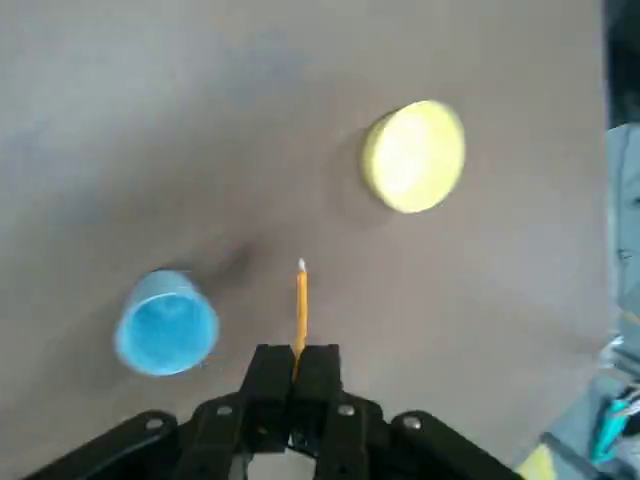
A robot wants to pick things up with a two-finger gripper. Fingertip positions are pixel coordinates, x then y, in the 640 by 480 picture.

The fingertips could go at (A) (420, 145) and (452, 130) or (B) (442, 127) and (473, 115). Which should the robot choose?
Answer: A

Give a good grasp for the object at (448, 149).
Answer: [[356, 114], [382, 154]]

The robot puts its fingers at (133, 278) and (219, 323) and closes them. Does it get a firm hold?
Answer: Yes

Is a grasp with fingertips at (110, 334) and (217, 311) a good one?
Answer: Yes

